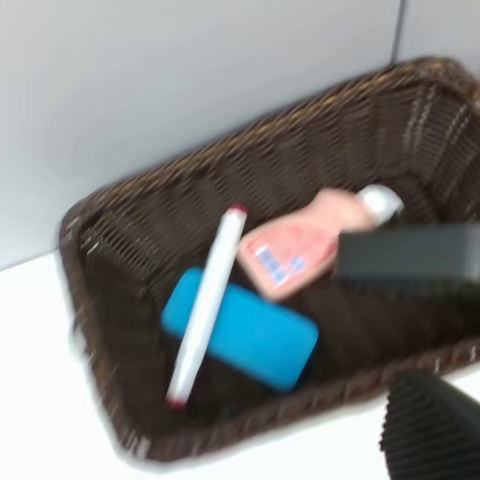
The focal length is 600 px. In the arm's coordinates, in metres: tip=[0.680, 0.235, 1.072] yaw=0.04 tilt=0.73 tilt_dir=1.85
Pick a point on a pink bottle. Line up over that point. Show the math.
Pink bottle: pixel (295, 245)
Where the gripper would land: (260, 419)
Error right in the image ≈ 0.027 m
Error up in the image ≈ 0.119 m
Image right, in the arm's axes = (cos(yaw), sin(yaw)) = (cos(0.04), sin(0.04)) = (0.999, 0.040)
Image up, in the arm's axes = (-sin(yaw), cos(yaw)) = (-0.040, 0.999)
Move = error right · image right + error up · image up = 0.027 · (0.999, 0.040) + 0.119 · (-0.040, 0.999) = (0.022, 0.120) m
Goal = tip + move = (0.680, 0.235) + (0.022, 0.120) = (0.702, 0.355) m
Distance to move = √(0.022² + 0.120²) = 0.122 m
Lined up already (within 0.02 m)? 0.122 ≥ 0.02, so no
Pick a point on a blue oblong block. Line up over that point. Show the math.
Blue oblong block: pixel (255, 345)
Where the gripper would land: (260, 419)
Error right in the image ≈ -0.005 m
Error up in the image ≈ 0.051 m
Image right, in the arm's axes = (cos(yaw), sin(yaw)) = (cos(0.04), sin(0.04)) = (0.999, 0.040)
Image up, in the arm's axes = (-sin(yaw), cos(yaw)) = (-0.040, 0.999)
Move = error right · image right + error up · image up = -0.005 · (0.999, 0.040) + 0.051 · (-0.040, 0.999) = (-0.007, 0.051) m
Goal = tip + move = (0.680, 0.235) + (-0.007, 0.051) = (0.673, 0.286) m
Distance to move = √((-0.007)² + 0.051²) = 0.051 m
Lined up already (within 0.02 m)? 0.051 ≥ 0.02, so no
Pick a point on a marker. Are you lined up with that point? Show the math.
Marker: pixel (207, 305)
Where the gripper would land: (260, 419)
Error right in the image ≈ -0.036 m
Error up in the image ≈ 0.077 m
Image right, in the arm's axes = (cos(yaw), sin(yaw)) = (cos(0.04), sin(0.04)) = (0.999, 0.040)
Image up, in the arm's axes = (-sin(yaw), cos(yaw)) = (-0.040, 0.999)
Move = error right · image right + error up · image up = -0.036 · (0.999, 0.040) + 0.077 · (-0.040, 0.999) = (-0.039, 0.075) m
Goal = tip + move = (0.680, 0.235) + (-0.039, 0.075) = (0.641, 0.310) m
Distance to move = √((-0.039)² + 0.075²) = 0.085 m
Lined up (within 0.02 m)? 0.085 ≥ 0.02, so no
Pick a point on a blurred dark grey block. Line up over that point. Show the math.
Blurred dark grey block: pixel (410, 255)
Where the gripper would land: (260, 419)
Error right in the image ≈ 0.092 m
Error up in the image ≈ 0.091 m
Image right, in the arm's axes = (cos(yaw), sin(yaw)) = (cos(0.04), sin(0.04)) = (0.999, 0.040)
Image up, in the arm's axes = (-sin(yaw), cos(yaw)) = (-0.040, 0.999)
Move = error right · image right + error up · image up = 0.092 · (0.999, 0.040) + 0.091 · (-0.040, 0.999) = (0.088, 0.095) m
Goal = tip + move = (0.680, 0.235) + (0.088, 0.095) = (0.768, 0.330) m
Distance to move = √(0.088² + 0.095²) = 0.129 m
Lined up already (within 0.02 m)? 0.129 ≥ 0.02, so no
